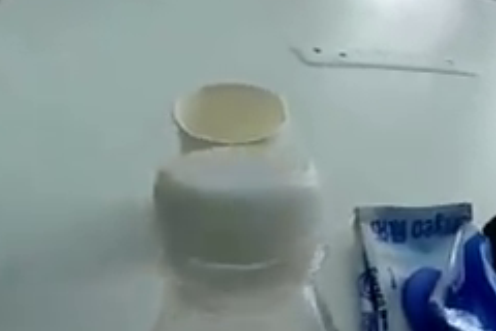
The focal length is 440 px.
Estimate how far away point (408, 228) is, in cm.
29.3
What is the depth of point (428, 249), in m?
0.296
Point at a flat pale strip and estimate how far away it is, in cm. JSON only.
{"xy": [385, 61], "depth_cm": 54.5}
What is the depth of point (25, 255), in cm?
26.6
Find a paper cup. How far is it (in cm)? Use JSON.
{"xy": [230, 118], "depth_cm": 28.7}
